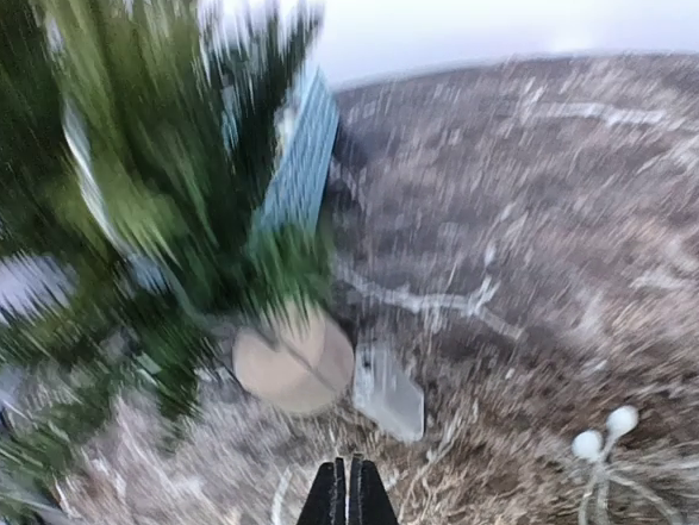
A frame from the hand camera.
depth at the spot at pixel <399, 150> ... 17.3 in
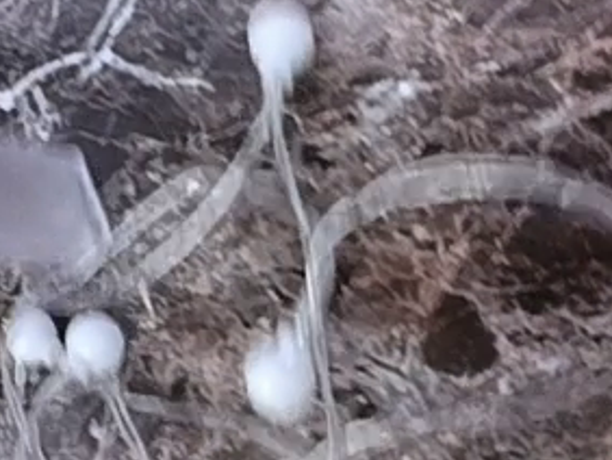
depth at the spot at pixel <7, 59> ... 9.4 in
